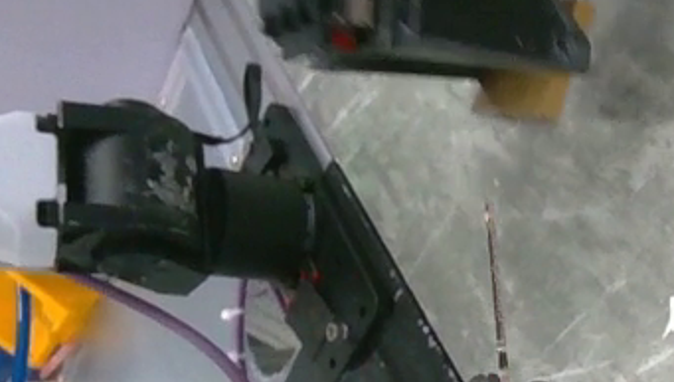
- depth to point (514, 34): 29 cm.
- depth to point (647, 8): 34 cm.
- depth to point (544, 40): 29 cm.
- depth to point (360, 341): 47 cm.
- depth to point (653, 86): 33 cm.
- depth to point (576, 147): 37 cm.
